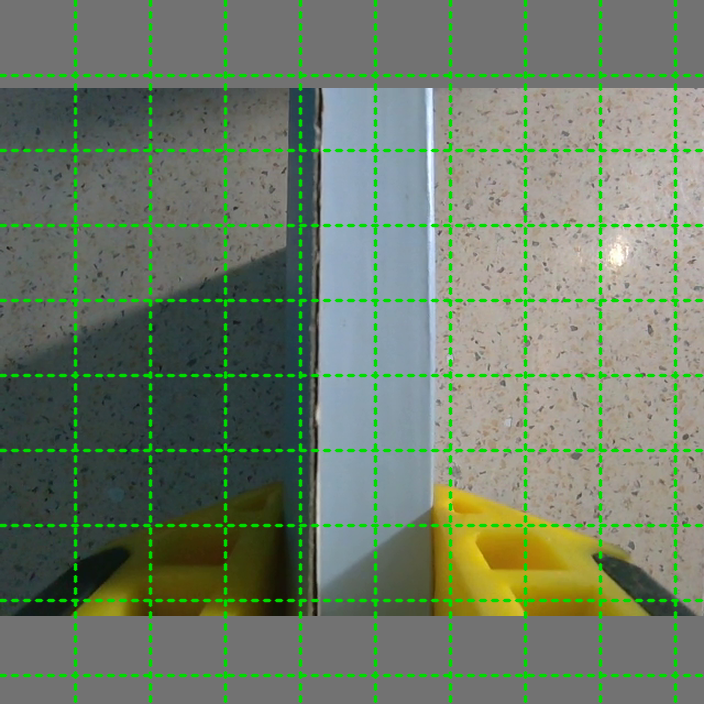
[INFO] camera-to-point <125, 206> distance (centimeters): 22
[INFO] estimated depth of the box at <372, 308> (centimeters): 7
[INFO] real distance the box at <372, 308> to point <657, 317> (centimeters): 20
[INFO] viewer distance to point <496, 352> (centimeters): 21
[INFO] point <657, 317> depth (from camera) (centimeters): 21
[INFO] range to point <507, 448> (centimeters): 21
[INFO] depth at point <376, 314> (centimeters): 7
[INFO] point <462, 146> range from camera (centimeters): 22
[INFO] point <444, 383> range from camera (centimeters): 21
